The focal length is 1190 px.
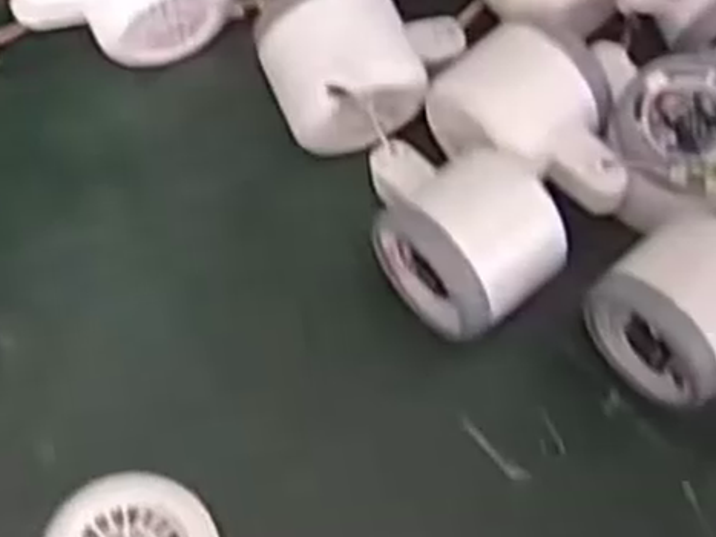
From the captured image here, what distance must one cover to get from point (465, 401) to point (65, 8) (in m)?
0.223

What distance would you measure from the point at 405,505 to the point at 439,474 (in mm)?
18

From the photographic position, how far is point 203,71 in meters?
0.503

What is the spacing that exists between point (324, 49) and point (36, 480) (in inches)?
7.83

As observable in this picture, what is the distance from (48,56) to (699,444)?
31.0 centimetres

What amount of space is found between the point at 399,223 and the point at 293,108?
2.55 inches

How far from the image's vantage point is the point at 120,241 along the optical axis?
1.585 ft

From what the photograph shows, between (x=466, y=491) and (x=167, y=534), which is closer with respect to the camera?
(x=167, y=534)

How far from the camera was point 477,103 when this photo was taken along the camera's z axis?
1.546 ft

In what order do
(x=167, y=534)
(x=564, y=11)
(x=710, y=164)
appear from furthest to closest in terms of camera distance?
(x=564, y=11) → (x=710, y=164) → (x=167, y=534)

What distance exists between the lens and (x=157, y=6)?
18.76 inches

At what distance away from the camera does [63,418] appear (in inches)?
18.00

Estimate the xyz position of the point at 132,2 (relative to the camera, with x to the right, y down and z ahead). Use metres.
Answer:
(-0.090, -0.107, 0.475)

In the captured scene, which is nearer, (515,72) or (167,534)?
(167,534)

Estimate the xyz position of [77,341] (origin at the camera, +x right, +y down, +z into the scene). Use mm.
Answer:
(-110, 28, 465)

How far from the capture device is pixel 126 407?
46.0 cm

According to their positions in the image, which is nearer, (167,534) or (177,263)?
(167,534)

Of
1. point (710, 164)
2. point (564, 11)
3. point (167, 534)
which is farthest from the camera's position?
point (564, 11)

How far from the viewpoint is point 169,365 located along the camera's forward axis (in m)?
0.465

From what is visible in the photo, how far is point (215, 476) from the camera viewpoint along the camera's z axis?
460 millimetres

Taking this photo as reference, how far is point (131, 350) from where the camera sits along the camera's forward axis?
0.465m

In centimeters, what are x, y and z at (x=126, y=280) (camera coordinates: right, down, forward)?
(-9.3, 0.5, 47.5)

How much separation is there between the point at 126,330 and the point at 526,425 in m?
0.161
